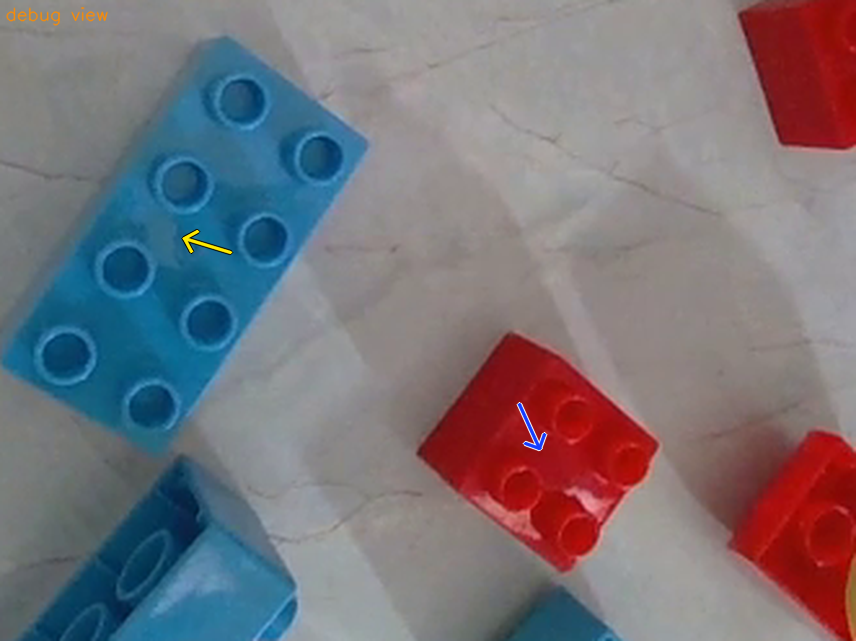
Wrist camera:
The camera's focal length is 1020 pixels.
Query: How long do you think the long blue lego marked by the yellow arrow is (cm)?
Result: 6.3 cm
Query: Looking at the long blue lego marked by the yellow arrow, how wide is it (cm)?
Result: 3.2 cm
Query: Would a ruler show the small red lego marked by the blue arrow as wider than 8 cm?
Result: no
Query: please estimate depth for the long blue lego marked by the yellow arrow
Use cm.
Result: 16.5 cm
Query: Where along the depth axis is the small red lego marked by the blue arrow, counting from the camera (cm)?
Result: 18.8 cm
